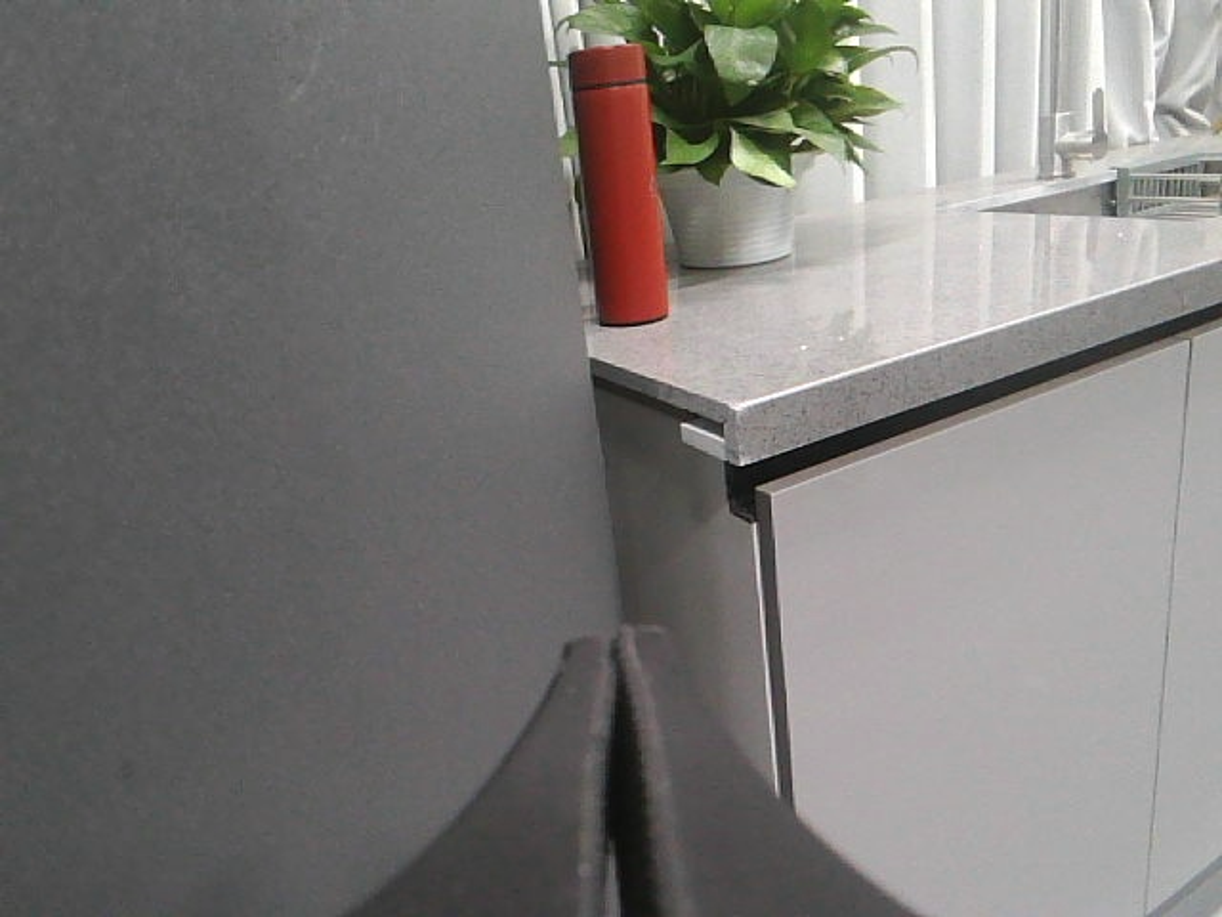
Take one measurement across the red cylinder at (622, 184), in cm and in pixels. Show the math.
Actual span ≈ 6.6 cm
Edge pixels: (584, 189), (654, 181)
Apparent span = √((654 − 584)² + (189 − 181)²) = 70 px
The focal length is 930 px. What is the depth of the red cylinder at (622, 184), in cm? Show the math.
Distance from the camera = focal length × actual span / apparent span = 930 × 6.6 / 70 = 87.7 cm
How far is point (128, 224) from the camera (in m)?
0.324
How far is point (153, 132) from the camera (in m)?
0.329
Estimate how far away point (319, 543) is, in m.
0.402
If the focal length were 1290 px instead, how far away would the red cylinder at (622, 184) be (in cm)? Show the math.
Distance from the camera = focal length × actual span / apparent span = 1290 × 6.6 / 70 = 121.6 cm
